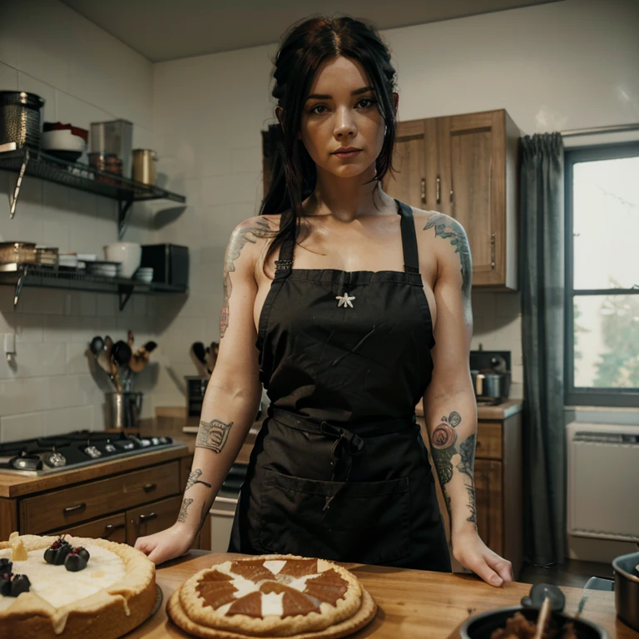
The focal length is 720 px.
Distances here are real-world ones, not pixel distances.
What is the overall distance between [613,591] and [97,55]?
376cm

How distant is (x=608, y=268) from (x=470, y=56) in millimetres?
1357

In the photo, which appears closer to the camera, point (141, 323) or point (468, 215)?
point (468, 215)

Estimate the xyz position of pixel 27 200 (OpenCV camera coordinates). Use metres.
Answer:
(-1.35, -0.55, 3.31)

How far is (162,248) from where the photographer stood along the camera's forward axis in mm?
3975

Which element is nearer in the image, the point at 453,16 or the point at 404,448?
the point at 404,448

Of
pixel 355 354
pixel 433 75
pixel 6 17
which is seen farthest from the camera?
pixel 433 75

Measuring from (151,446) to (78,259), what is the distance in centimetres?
91

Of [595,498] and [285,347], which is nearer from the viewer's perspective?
[285,347]

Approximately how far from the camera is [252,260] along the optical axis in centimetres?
146

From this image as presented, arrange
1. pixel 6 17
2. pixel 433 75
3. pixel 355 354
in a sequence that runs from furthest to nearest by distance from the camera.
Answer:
pixel 433 75 → pixel 6 17 → pixel 355 354

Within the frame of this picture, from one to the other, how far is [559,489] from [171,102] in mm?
3150

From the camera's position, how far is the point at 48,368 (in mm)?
3414

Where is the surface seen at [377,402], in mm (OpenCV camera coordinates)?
(109, 156, 1351)

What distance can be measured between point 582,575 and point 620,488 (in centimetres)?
46

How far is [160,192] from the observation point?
3898mm

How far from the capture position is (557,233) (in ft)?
12.0

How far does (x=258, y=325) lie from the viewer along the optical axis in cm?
142

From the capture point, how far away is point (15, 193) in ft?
10.5

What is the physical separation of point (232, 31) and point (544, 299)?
2271 millimetres

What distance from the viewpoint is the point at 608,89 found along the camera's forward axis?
3.63 m

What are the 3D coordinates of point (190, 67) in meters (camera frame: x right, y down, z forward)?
(-0.79, -1.54, 4.40)

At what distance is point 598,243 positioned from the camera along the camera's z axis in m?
3.88
